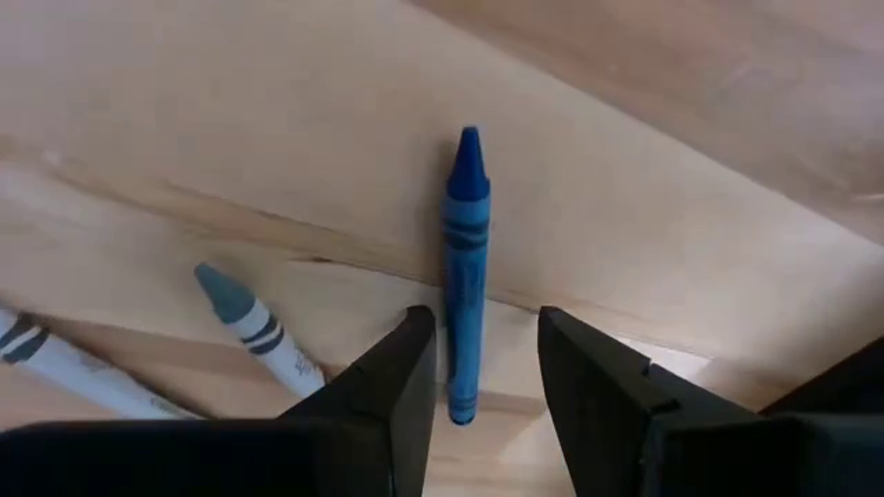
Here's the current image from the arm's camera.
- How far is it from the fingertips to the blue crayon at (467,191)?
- Around 4.2 cm
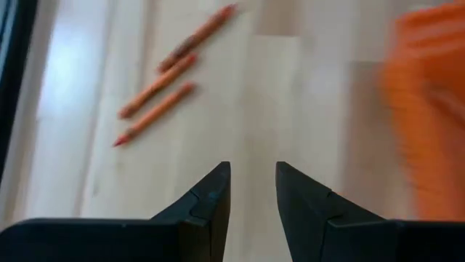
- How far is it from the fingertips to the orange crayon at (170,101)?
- Around 12.5 cm
